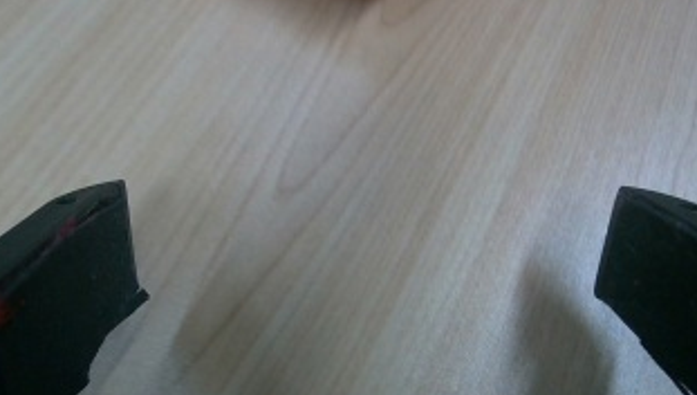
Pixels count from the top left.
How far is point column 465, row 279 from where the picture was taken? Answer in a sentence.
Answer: Its depth is about 4.3 inches.
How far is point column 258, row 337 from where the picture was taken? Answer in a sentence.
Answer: Its depth is about 4.2 inches.
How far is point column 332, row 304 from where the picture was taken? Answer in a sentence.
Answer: Its depth is about 4.3 inches.
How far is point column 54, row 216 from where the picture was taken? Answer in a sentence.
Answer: Its depth is about 2.9 inches.
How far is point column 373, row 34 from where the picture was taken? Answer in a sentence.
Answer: Its depth is about 5.5 inches.
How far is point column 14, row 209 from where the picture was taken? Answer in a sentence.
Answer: Its depth is about 4.7 inches.
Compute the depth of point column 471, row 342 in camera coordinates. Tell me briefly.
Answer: 4.1 inches, roughly.
